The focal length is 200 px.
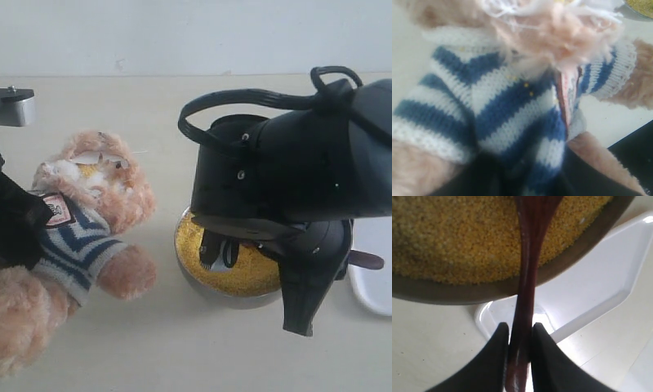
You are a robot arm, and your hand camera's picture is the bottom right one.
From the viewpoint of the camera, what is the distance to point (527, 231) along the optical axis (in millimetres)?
100

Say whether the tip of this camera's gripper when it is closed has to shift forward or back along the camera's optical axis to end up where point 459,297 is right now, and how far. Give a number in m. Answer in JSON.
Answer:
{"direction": "back", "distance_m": 0.021}

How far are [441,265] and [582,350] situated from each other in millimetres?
460

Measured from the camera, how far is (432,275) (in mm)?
97

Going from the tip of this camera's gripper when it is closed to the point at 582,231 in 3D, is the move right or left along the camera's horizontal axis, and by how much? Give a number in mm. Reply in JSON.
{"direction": "right", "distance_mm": 37}

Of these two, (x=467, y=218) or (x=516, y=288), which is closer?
(x=467, y=218)

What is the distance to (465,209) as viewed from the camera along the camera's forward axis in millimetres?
88

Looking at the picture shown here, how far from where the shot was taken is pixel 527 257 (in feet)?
0.335

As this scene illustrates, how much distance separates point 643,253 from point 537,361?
0.292 metres

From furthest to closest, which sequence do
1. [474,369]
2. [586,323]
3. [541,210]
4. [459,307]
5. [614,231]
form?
[586,323] → [614,231] → [459,307] → [541,210] → [474,369]

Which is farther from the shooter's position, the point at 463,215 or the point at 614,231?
the point at 614,231

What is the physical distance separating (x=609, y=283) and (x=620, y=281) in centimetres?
2.9

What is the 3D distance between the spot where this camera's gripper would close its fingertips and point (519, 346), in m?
0.017

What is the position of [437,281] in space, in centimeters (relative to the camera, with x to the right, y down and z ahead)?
(-4.2, -0.2, 10.0)

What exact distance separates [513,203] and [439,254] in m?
0.043

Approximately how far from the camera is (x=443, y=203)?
8.1 cm

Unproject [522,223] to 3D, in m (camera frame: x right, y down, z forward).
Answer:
(0.001, -0.031, 0.100)

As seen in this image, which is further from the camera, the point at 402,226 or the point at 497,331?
the point at 497,331

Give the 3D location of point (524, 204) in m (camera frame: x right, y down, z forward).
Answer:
(0.001, -0.039, 0.097)

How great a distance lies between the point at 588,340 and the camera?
0.464 meters

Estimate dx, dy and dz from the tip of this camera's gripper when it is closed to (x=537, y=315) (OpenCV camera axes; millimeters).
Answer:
(23, 11, 162)

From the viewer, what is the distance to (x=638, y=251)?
304 mm

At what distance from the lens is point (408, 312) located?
6.82 inches

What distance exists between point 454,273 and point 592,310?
31.2cm

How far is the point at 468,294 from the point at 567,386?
0.065 m

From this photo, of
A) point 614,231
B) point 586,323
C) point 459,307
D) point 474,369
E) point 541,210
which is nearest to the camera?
point 474,369

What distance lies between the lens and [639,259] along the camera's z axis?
0.317 meters
